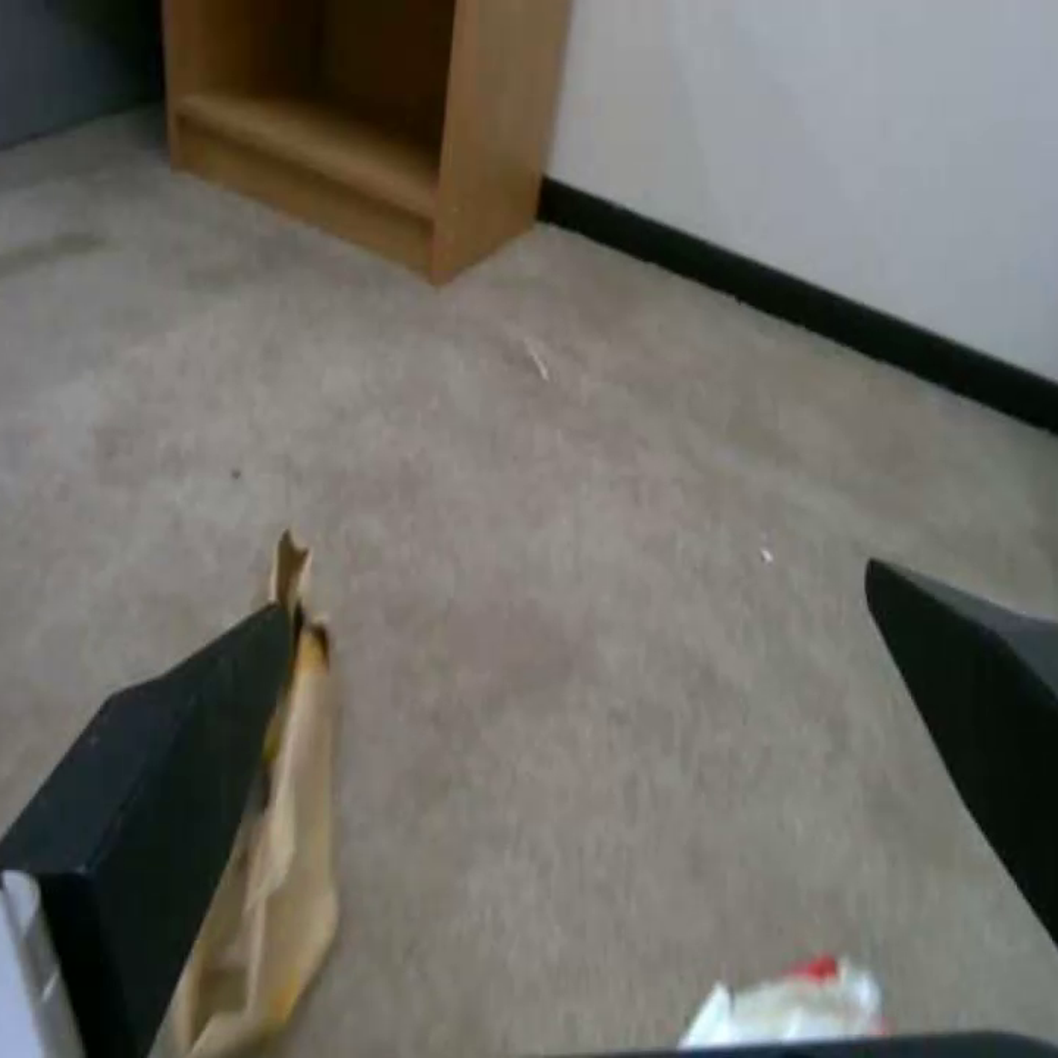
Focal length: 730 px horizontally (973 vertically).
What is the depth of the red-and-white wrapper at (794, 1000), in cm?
32.9
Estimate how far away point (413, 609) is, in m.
0.463
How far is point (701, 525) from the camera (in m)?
0.604
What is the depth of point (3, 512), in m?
0.444
